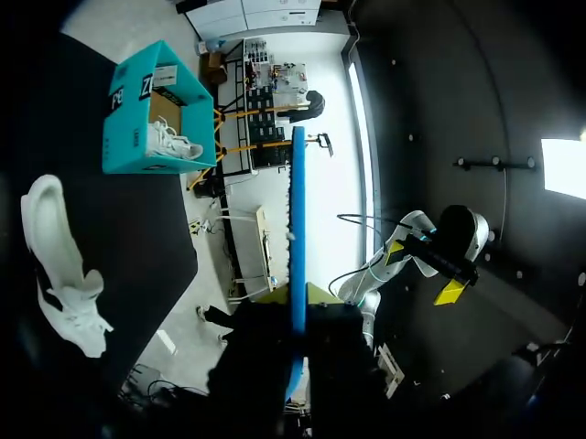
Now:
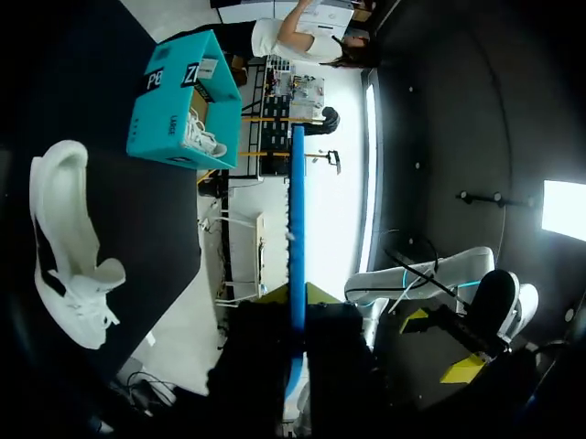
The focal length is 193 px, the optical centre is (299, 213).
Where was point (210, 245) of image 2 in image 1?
[214, 245]
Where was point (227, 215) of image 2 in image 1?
[228, 213]
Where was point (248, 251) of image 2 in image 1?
[253, 246]
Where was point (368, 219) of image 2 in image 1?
[368, 197]
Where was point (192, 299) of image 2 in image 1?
[203, 301]
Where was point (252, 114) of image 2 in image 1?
[237, 110]
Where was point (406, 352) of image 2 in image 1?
[423, 327]
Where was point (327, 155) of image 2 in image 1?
[317, 139]
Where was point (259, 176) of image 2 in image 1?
[253, 170]
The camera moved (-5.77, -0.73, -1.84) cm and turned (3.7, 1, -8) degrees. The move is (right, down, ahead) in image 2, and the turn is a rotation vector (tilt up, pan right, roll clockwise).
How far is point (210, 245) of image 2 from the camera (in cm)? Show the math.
In image 1: (214, 245)
Lens distortion: too large to triangulate
Depth by eye ≈ 261.9 cm
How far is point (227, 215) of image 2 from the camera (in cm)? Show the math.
In image 1: (228, 213)
Lens distortion: small
Corrected for the turn = (228, 213) rotated by (-3.7, -1, 8) degrees = (224, 215)
Disparity in x = 224 − 227 = -3 px, too small to triangulate
Depth by eye ≈ 316.2 cm
